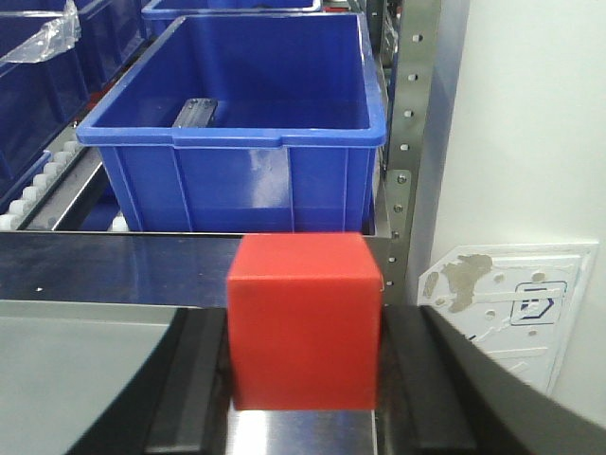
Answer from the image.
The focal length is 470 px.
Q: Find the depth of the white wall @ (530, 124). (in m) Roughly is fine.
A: 0.74 metres
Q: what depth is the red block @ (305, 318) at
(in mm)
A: 107 millimetres
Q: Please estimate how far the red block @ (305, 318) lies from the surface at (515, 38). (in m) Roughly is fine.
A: 0.71 metres
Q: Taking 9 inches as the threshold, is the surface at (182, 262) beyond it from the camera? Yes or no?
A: yes
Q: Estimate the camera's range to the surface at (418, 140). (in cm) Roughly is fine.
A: 67 centimetres
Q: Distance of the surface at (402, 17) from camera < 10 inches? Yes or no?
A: no
